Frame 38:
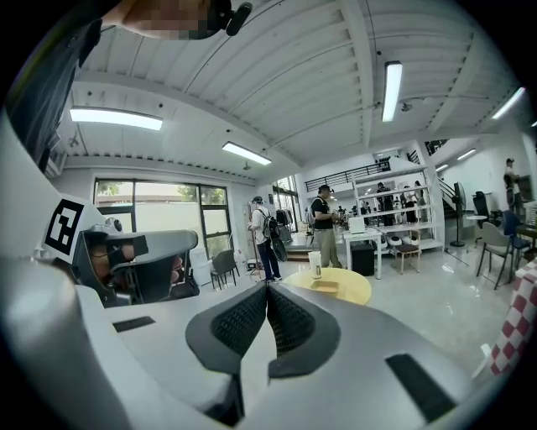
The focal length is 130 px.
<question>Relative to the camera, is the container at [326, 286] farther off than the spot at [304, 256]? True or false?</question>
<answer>False.</answer>
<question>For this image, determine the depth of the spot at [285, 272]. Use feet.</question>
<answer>Approximately 8.9 ft.</answer>
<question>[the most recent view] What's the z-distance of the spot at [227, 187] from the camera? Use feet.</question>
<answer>Approximately 12.6 ft.</answer>
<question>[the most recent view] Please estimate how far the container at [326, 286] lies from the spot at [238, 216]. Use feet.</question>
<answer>Approximately 11.4 ft.</answer>
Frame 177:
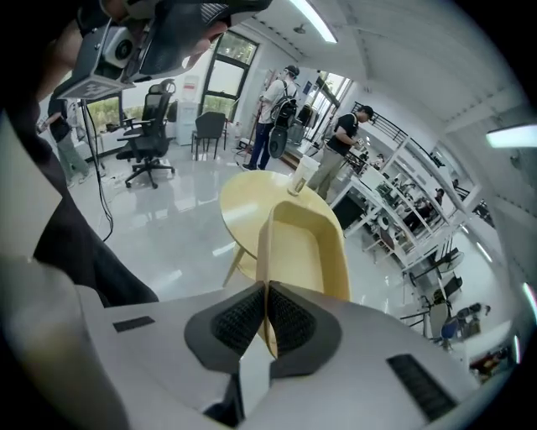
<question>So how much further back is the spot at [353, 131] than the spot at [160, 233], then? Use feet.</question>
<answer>Approximately 1.3 ft.</answer>
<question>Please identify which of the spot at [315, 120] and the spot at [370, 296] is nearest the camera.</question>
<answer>The spot at [370, 296].</answer>
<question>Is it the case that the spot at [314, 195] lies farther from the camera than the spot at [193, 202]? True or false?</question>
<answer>False.</answer>
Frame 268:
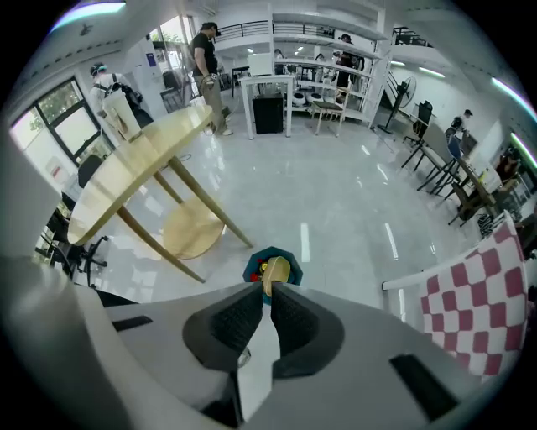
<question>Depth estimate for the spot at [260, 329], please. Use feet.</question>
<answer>Approximately 1.9 ft.</answer>
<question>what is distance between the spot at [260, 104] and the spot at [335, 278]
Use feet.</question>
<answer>Approximately 6.4 ft.</answer>
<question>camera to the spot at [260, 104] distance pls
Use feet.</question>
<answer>Approximately 4.1 ft.</answer>
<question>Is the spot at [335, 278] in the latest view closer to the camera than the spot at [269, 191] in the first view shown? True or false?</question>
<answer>True.</answer>
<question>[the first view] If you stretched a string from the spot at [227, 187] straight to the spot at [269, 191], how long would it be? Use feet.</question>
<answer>Approximately 6.5 ft.</answer>
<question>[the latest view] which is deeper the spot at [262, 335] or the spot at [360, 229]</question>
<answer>The spot at [360, 229].</answer>
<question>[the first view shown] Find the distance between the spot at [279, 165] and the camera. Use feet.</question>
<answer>Approximately 12.3 ft.</answer>
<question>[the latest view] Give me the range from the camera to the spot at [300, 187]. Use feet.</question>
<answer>Approximately 3.4 ft.</answer>
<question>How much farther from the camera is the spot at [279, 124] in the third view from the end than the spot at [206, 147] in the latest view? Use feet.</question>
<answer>1.4 ft.</answer>
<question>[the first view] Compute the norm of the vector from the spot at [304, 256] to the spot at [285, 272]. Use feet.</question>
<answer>Approximately 3.0 ft.</answer>
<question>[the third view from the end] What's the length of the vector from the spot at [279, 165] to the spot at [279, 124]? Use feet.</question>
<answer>Approximately 5.7 ft.</answer>
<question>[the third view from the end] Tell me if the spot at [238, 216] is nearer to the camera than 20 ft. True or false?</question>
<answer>True.</answer>
